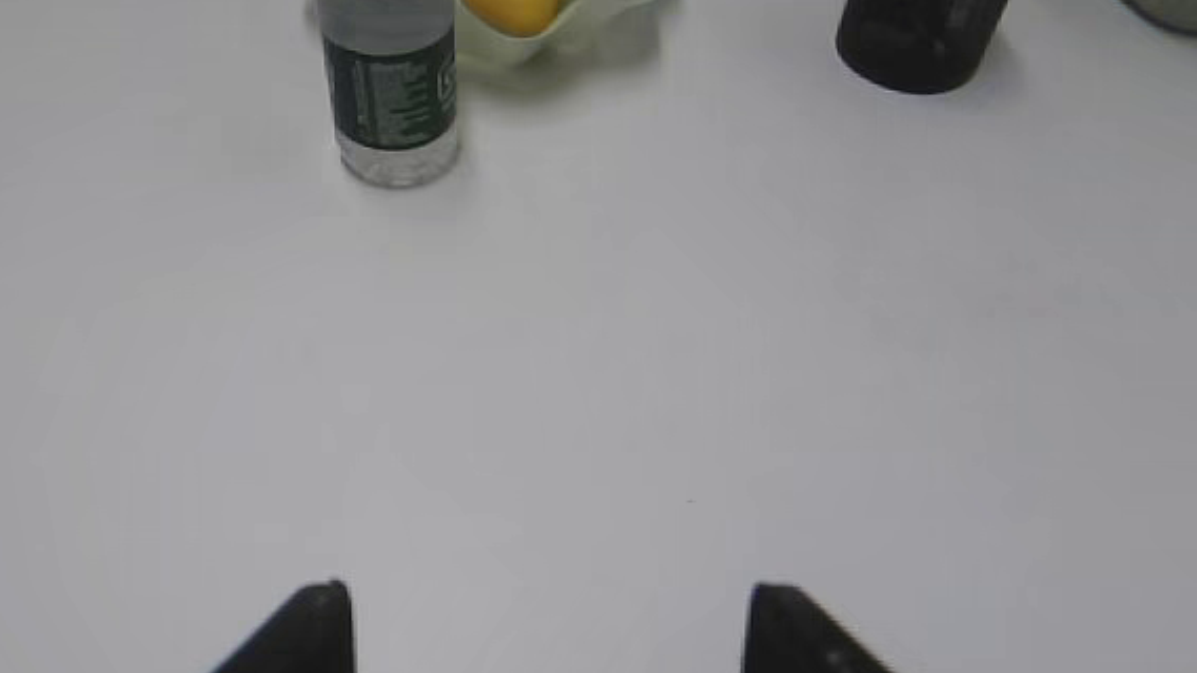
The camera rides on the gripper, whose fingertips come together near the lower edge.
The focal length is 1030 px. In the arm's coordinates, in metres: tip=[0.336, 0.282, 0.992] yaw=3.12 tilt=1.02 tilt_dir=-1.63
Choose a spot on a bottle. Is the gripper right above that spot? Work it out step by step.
Bottle: at (386, 53)
Going straight down, the gripper lands: below the picture
Gap right in the picture ≈ -0.055 m
Gap up in the picture ≈ 0.326 m
Picture right, in the arm's axes = (cos(yaw), sin(yaw)) = (cos(3.12), sin(3.12)) = (-1.000, 0.022)
Picture up, in the arm's axes = (-sin(yaw), cos(yaw)) = (-0.022, -1.000)
Move = gap right × picture right + gap up × picture up = -0.055 × (-1.000, 0.022) + 0.326 × (-0.022, -1.000) = (0.048, -0.327) m
New position = tip + move = (0.336, 0.282) + (0.048, -0.327) = (0.384, -0.045) m
Length of the move = √(0.048² + (-0.327)²) = 0.331 m
Lined up (within 0.02 m)? 0.331 ≥ 0.02, so no
